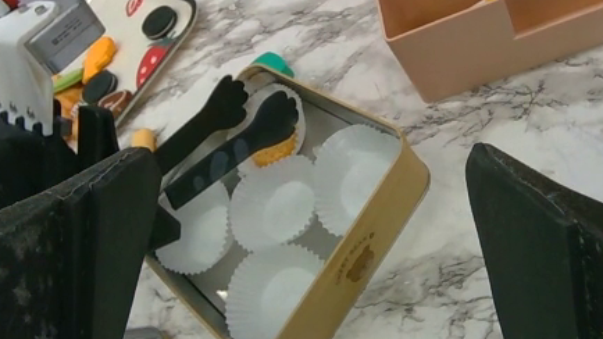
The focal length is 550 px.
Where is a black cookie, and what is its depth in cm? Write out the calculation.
Position in the image: (161, 18)
Edge pixels: (145, 36), (173, 8)
Apparent span = √((173 − 145)² + (36 − 8)²) = 40 px
True span ≈ 4.7 cm
Depth = focal length × true span / apparent span = 550 × 4.7 / 40 = 64.6 cm
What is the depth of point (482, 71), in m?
0.415
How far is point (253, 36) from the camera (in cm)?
58.8
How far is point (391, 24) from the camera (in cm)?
40.9
